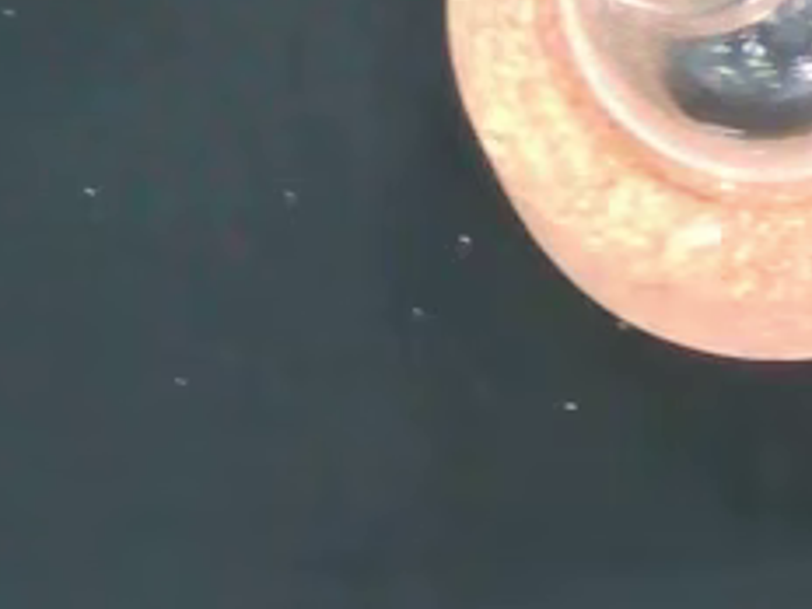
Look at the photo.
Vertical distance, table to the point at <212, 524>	0.0 cm.
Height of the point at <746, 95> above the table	3.3 cm.
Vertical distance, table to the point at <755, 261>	2.8 cm.
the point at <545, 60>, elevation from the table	2.9 cm.
